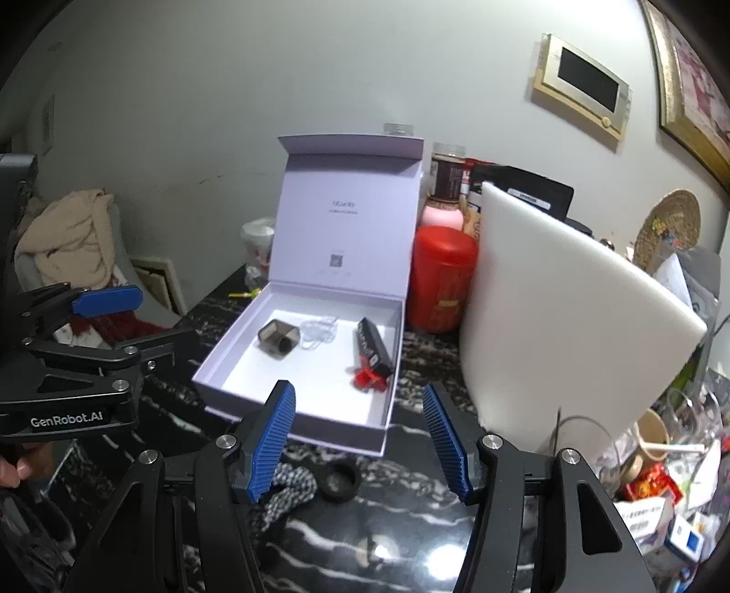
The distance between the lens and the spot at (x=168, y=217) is 740 millimetres.
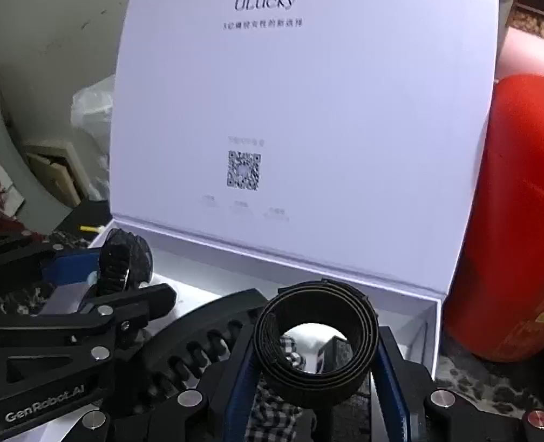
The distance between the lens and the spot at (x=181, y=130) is 182 millimetres.
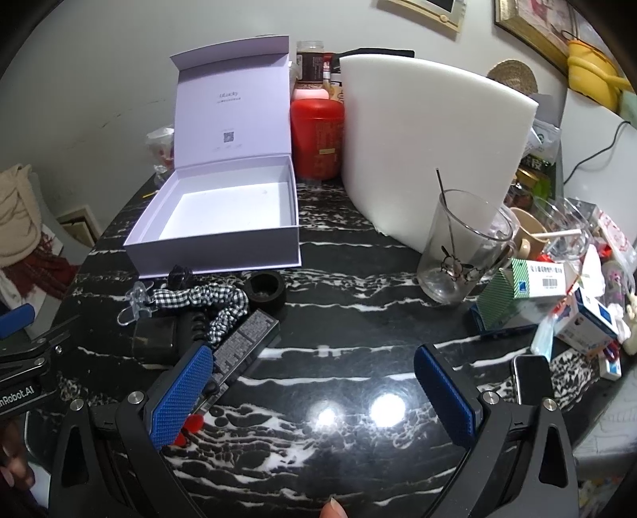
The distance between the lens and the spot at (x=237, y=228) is 343 millimetres.
